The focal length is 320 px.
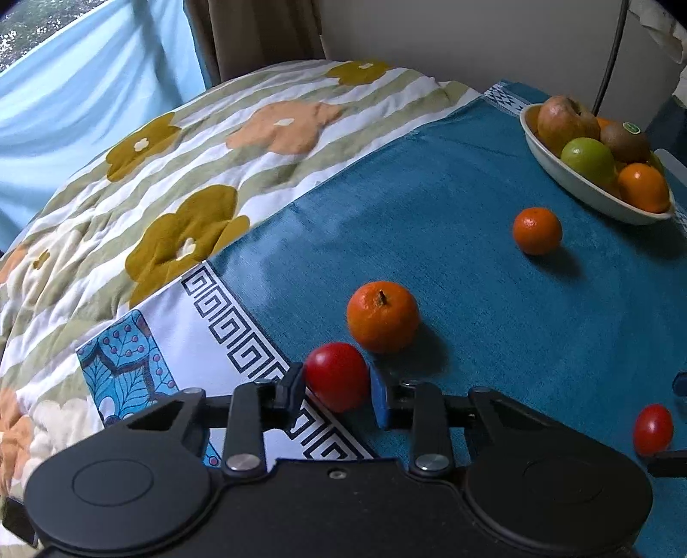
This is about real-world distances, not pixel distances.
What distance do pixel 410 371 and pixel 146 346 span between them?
0.570 ft

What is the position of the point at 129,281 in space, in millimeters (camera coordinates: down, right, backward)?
(-30, -382, -499)

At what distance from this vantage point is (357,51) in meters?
1.049

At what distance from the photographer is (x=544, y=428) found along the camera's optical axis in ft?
0.234

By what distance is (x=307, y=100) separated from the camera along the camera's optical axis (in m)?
0.765

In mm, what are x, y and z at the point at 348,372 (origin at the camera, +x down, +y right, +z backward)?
(34, 5, -141)

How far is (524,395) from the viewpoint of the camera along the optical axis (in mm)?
152

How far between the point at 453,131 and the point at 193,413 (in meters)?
0.344

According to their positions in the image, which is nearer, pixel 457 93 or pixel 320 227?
pixel 320 227

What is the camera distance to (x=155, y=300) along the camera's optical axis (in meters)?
0.212

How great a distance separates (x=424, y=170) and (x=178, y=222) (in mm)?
474

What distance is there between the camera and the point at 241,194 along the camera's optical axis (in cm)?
56.7

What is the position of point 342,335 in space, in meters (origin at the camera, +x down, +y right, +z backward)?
(0.022, 0.003, -0.186)

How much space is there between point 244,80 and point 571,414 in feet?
3.954

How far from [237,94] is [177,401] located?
1.052m

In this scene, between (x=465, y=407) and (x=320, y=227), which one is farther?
(x=320, y=227)

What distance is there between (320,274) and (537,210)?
16.0cm

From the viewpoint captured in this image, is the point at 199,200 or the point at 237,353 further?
the point at 199,200

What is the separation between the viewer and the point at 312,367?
5.70 inches

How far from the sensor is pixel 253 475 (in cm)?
5.9

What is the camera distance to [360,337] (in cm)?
16.3

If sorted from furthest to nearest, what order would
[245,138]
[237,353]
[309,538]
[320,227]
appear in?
1. [245,138]
2. [320,227]
3. [237,353]
4. [309,538]

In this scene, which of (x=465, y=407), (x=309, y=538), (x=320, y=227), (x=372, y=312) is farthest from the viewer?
(x=320, y=227)
